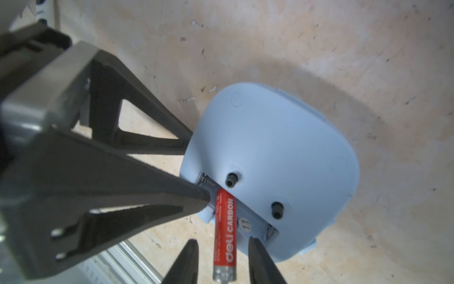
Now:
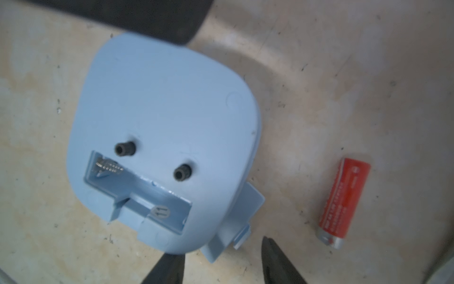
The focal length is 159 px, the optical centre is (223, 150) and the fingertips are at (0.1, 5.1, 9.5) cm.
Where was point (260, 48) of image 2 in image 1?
[360, 75]
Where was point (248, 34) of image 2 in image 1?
[349, 58]
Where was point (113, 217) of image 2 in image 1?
[209, 220]
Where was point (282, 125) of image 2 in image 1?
[368, 157]
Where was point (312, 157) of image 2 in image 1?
[395, 192]
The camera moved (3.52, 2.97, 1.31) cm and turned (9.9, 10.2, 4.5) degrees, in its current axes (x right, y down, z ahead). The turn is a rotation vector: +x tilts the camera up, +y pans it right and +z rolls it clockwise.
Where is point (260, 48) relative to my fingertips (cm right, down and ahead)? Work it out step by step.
Match in image 1: (360, 75)
Lens distortion: small
Corrected for the turn = (360, 75) rotated by (-9.9, -10.2, -4.5) degrees = (306, 105)
Shift in y = 105 - 48 = 57 px
Pixels from centre = 105 - 150 = -45 px
Depth = (focal length * move down - pixels from centre * move ahead) / shift = (159 * 2.97 - (-45) * 1.31) / 57 = (472.23 - (-58.95)) / 57 = 531.18 / 57 = 9.3 cm
Right of the camera: about 2.1 cm
Down from the camera: about -5.5 cm
From the fingertips = (right, down, depth) - fingertips = (2.1, -5.5, 9.3) - (0.1, 5.1, 9.5) = (2.0, -10.6, -0.2) cm
If I closed now, would that point be between the fingertips? no
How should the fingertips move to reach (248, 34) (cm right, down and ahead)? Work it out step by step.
Match in image 1: (349, 58)
Lens distortion: small
Corrected for the turn = (349, 58) rotated by (-9.9, -10.2, -4.5) degrees = (296, 92)
Shift in y = 92 - 34 = 58 px
Pixels from centre = 92 - 150 = -58 px
Depth = (focal length * move down - pixels from centre * move ahead) / shift = (159 * 2.97 - (-58) * 1.31) / 58 = (472.23 - (-75.98)) / 58 = 548.21 / 58 = 9.5 cm
Right of the camera: about 1.5 cm
Down from the camera: about -6.4 cm
From the fingertips = (right, down, depth) - fingertips = (1.5, -6.4, 9.5) - (0.1, 5.1, 9.5) = (1.4, -11.5, 0.0) cm
If I closed now, would that point be between the fingertips? no
